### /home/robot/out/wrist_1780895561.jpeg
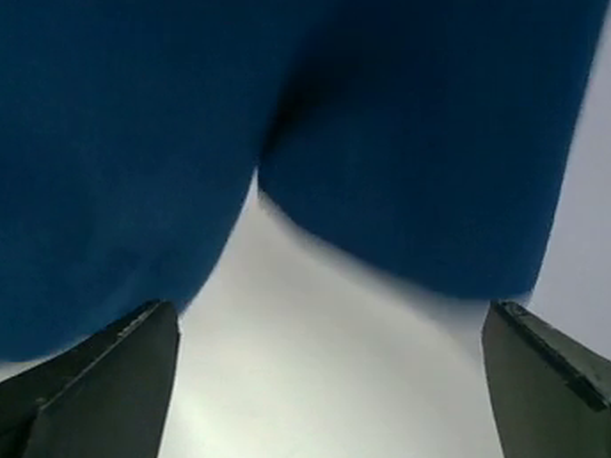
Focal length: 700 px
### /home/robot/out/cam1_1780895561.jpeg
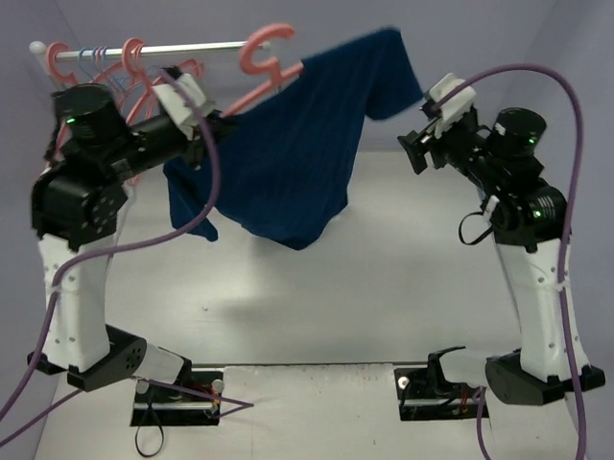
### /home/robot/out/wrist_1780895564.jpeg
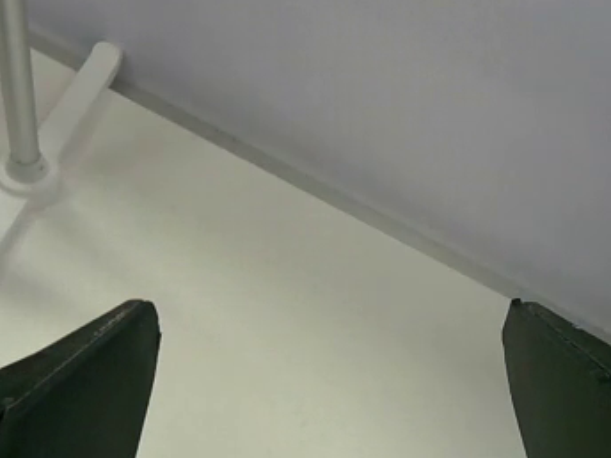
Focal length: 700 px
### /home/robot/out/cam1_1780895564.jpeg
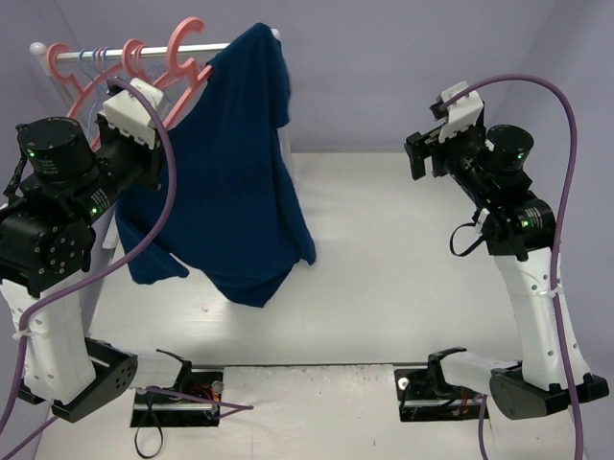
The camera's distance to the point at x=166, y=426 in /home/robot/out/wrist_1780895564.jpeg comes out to 57.9 centimetres.
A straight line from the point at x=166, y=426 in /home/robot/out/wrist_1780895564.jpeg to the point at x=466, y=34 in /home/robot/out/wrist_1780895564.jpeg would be 41.1 centimetres long.
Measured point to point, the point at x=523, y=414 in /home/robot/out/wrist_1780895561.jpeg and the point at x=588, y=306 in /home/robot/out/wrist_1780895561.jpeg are 59.8 centimetres apart.
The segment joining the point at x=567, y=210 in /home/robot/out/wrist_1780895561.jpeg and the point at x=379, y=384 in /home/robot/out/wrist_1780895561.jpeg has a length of 26.2 centimetres.
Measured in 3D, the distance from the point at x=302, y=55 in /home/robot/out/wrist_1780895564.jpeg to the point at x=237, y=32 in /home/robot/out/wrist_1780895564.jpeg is 6.9 centimetres.
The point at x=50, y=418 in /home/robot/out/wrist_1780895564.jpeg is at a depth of 9.7 centimetres.
